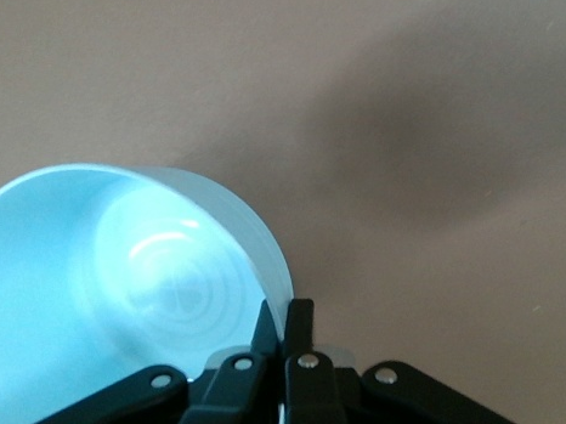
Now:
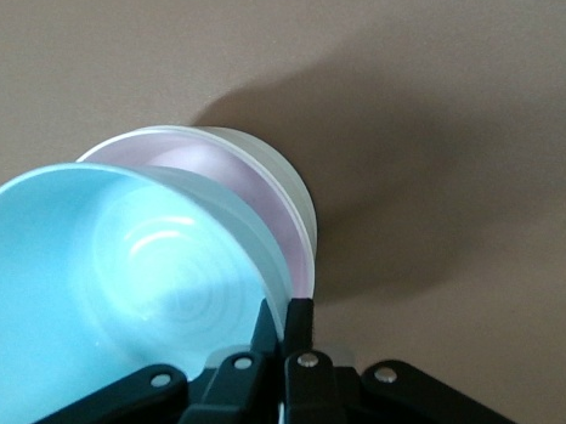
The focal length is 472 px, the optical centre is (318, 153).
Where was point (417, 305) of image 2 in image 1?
hidden
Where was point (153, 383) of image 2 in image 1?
on the gripper
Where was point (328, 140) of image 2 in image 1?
hidden
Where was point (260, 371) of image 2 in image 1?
on the gripper
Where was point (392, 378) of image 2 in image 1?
on the gripper
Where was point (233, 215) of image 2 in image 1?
moved
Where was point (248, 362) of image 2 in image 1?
on the gripper
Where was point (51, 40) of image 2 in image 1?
hidden
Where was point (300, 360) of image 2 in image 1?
on the gripper
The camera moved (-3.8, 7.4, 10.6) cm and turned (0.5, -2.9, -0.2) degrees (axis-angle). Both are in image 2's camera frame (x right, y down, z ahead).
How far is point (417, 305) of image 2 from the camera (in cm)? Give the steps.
Same point in image 1: hidden, so can't triangulate
Depth ≈ 22.8 cm
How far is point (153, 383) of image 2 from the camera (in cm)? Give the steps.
Same point in image 1: it moves with the camera, so can't triangulate
Depth ≈ 10.7 cm
